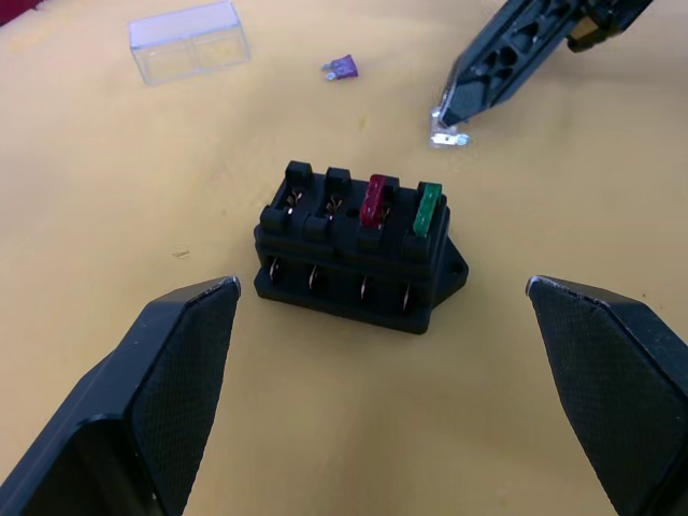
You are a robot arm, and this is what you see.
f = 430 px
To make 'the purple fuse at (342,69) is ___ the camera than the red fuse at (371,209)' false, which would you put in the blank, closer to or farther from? closer to
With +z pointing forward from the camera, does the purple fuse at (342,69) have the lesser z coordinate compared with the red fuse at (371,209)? no
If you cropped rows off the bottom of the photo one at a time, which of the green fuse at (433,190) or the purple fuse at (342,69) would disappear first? the green fuse
